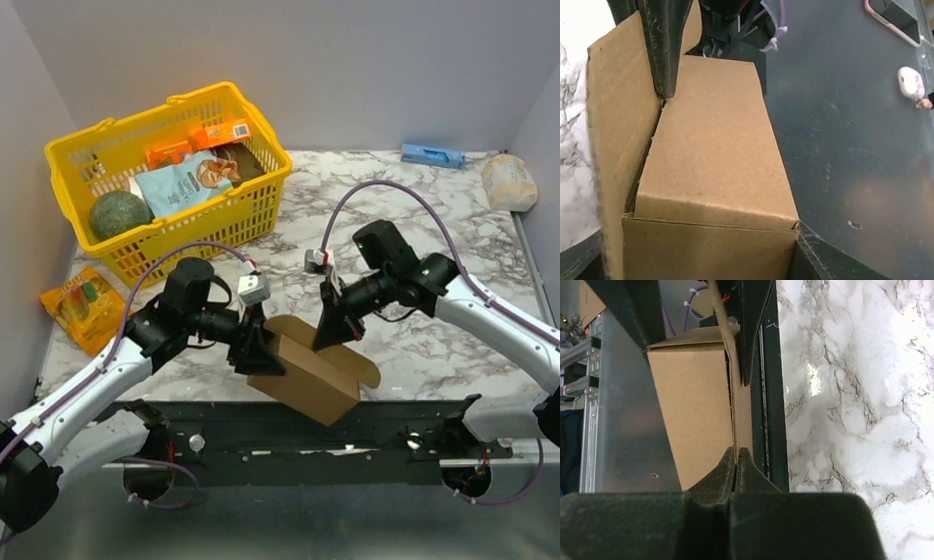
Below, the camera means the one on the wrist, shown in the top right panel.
Of the two, the surface at (x=598, y=54) and the carton near (x=706, y=188), which is closest to the camera?
Answer:
surface at (x=598, y=54)
Which sits in front relative to the camera, the surface at (x=757, y=63) or the surface at (x=585, y=218)?
Answer:
surface at (x=585, y=218)
Depth to the surface at (x=748, y=116), please. Use mm. No need to be exact.
Answer:
164
